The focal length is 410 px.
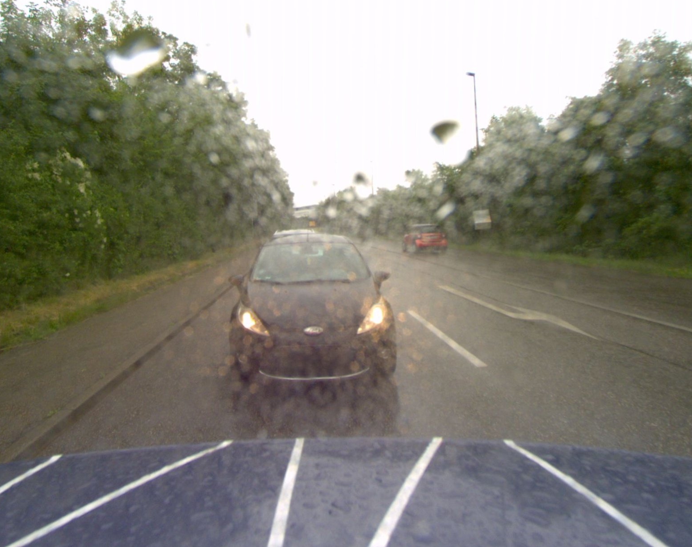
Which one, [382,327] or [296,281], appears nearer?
[382,327]

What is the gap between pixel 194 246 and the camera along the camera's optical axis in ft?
60.2

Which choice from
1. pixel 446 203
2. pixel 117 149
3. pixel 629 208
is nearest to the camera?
pixel 117 149

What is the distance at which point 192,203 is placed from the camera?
1900 centimetres

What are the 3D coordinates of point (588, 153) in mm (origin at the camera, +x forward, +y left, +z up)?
(16655, -9297, 4755)

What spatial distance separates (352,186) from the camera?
72.6 m

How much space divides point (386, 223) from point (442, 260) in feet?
108

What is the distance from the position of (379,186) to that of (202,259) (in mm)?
46750

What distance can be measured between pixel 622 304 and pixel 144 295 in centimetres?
1077

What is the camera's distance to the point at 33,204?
7495mm

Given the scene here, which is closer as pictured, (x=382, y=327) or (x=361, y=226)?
(x=382, y=327)

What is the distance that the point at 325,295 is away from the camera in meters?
4.48

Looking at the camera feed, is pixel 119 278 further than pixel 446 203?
No

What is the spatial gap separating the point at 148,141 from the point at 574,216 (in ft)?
57.6

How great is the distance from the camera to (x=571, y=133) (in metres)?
20.7

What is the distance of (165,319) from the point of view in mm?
7486

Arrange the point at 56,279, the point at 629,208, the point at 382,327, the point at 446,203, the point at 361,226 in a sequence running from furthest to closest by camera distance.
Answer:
the point at 361,226
the point at 446,203
the point at 629,208
the point at 56,279
the point at 382,327

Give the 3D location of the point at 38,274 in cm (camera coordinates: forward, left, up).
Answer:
(747, 614, -3)

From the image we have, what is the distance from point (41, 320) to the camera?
6.86 metres

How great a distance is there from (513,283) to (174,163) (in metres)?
15.5

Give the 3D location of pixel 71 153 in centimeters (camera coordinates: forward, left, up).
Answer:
(1013, 758, 330)

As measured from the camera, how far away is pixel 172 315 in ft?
25.5

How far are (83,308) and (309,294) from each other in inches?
227
